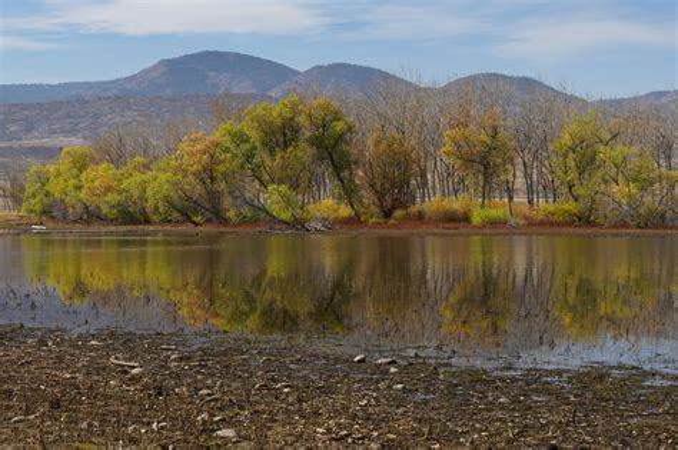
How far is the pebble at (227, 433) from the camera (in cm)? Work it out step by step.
Edge pixels: (214, 433), (237, 433)
Physical span: about 35.3 cm
Apparent span = 237 - 214 = 23 px
Focal length: about 810 px
Distance = focal length * physical span / apparent span = 810 * 35.3 / 23 = 1243.2 cm
